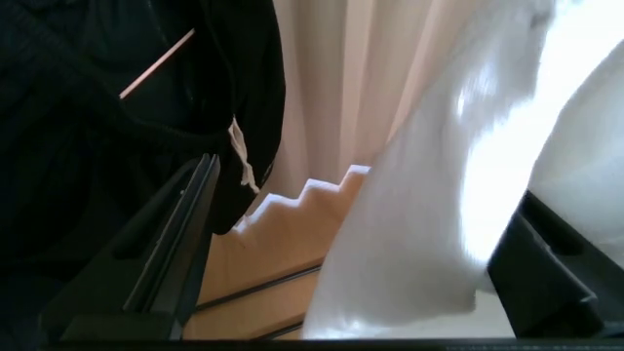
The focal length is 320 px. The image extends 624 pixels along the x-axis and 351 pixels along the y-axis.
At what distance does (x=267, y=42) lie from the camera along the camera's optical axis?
410 mm

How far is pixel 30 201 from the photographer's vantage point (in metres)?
0.218

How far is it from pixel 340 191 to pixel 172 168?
113.1cm

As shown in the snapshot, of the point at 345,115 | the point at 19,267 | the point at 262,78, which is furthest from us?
the point at 345,115

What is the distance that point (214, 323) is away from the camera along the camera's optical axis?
109.9cm

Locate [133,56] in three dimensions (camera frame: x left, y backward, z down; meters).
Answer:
(0.167, -0.297, -0.113)

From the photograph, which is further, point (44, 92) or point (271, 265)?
point (271, 265)

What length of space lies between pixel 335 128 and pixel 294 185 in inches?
13.02

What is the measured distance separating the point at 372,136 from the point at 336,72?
418 mm

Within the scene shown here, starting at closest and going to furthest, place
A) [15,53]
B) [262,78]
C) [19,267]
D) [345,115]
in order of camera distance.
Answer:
[15,53], [19,267], [262,78], [345,115]

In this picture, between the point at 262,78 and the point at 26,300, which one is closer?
the point at 26,300

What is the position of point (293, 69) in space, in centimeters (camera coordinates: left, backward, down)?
(4.3, -87.6, -29.2)

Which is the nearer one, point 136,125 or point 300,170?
point 136,125

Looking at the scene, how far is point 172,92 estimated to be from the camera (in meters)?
0.336

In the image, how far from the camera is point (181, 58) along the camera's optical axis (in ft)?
1.111

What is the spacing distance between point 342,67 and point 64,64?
2.441ft

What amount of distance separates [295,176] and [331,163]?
0.500ft

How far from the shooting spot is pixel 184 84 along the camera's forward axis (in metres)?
0.347

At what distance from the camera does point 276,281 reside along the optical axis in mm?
1176

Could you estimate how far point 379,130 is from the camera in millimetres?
1208

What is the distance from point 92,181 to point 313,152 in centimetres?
95.6

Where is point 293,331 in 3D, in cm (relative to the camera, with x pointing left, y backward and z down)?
(5.2, -105.5, 52.2)

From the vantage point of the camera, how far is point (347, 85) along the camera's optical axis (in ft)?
3.091
